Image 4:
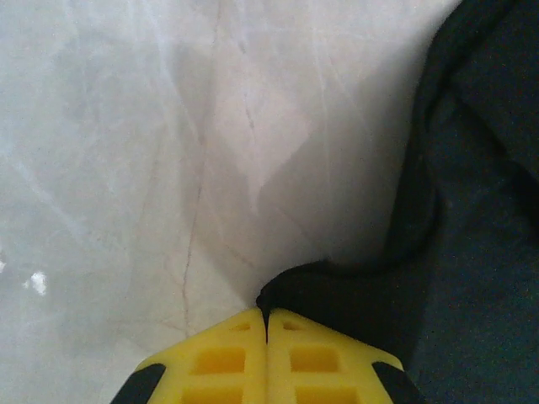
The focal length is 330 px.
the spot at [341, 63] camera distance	8 centimetres
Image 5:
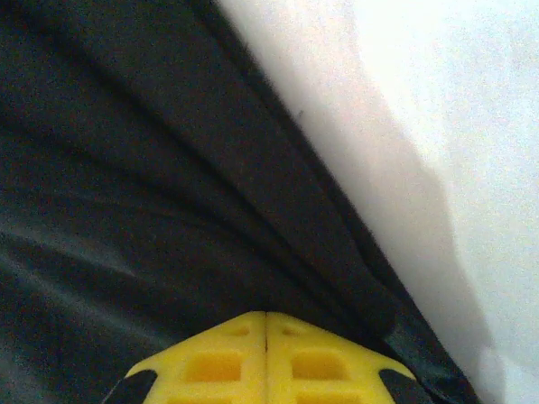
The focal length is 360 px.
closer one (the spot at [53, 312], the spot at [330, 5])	The spot at [330, 5]
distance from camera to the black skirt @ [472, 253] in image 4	11 centimetres
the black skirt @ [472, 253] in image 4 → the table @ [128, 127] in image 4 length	11 centimetres
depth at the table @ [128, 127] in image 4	7 centimetres
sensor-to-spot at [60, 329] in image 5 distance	12 centimetres
